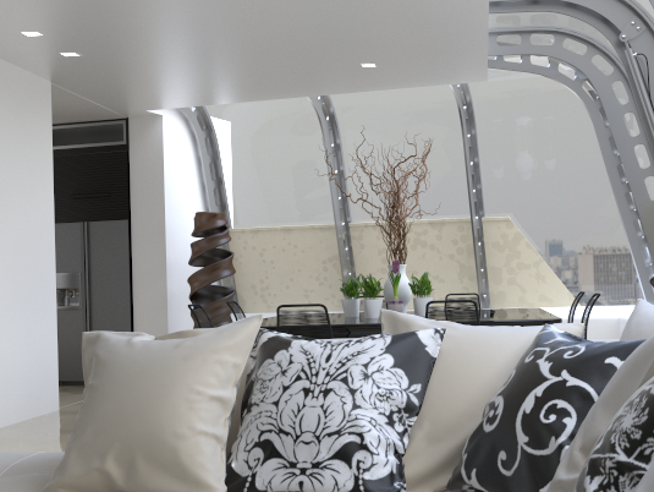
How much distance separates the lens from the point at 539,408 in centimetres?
255

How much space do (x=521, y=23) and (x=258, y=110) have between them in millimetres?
3807

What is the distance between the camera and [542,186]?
11404mm

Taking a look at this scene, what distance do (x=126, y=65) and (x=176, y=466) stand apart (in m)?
6.80

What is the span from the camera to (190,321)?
12175 millimetres

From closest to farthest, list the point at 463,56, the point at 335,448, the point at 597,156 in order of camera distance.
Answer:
the point at 335,448 → the point at 463,56 → the point at 597,156

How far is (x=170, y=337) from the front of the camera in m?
3.19

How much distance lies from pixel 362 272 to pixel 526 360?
9583 millimetres

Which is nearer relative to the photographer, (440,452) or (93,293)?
(440,452)

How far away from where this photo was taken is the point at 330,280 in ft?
41.0

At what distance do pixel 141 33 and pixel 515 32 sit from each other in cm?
338

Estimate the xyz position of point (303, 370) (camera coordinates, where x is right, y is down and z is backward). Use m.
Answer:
(-0.06, 0.33, -2.92)

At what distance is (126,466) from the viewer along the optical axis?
2.89m

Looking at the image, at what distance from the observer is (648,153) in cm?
936

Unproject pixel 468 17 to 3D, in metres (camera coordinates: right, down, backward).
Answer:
(1.01, -1.62, -7.67)

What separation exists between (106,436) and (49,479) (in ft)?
1.40

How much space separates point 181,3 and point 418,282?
2.98 meters

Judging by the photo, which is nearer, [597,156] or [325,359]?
[325,359]

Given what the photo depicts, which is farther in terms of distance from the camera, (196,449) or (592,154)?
(592,154)

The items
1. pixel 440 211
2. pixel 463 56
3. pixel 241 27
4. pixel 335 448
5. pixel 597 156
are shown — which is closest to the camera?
pixel 335 448

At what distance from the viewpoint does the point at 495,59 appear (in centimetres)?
1017

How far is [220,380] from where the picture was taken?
9.76 feet

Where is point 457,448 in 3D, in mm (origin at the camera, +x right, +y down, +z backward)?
(349, 541, -2868)
